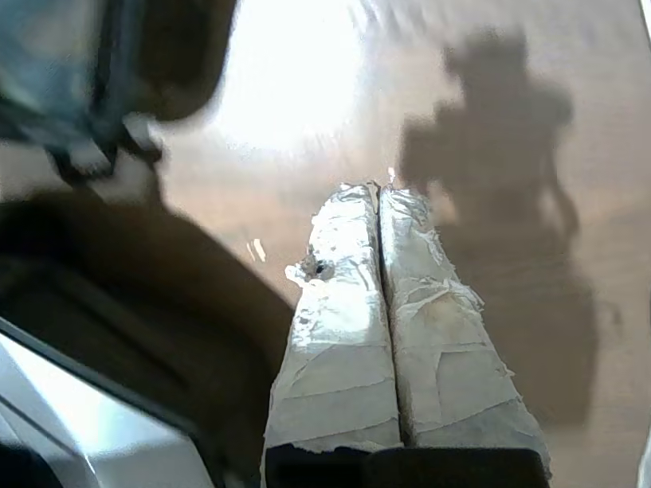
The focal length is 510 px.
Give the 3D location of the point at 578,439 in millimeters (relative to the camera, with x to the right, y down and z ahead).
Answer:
(317, 245, 645)

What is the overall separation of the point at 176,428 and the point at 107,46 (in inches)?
9.87

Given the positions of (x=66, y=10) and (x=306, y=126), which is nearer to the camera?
(x=66, y=10)

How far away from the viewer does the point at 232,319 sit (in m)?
0.59

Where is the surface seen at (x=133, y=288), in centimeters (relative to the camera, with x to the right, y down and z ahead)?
(-21.6, 5.0, 58.7)

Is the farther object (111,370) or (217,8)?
(217,8)

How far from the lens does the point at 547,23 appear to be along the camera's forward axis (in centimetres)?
45.3

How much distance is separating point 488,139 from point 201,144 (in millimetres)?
283

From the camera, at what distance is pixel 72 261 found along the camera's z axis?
57.4cm

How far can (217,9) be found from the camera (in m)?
0.47

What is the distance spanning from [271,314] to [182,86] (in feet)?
0.85

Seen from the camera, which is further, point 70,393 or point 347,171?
point 347,171

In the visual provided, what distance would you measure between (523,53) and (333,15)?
176mm

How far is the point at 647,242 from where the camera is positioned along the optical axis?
0.53 m

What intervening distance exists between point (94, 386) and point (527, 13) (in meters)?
0.46

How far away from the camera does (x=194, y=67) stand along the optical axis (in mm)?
489

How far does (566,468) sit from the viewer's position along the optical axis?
67.0cm

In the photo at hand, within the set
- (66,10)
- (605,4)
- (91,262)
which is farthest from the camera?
(91,262)

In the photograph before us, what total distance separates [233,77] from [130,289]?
0.27 meters

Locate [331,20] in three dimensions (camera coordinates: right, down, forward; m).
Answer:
(0.005, -0.203, 0.465)

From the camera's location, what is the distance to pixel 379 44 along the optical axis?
1.542ft

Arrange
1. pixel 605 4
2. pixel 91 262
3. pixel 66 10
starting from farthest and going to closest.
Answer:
1. pixel 91 262
2. pixel 605 4
3. pixel 66 10

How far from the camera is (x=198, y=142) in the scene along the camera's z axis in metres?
0.52
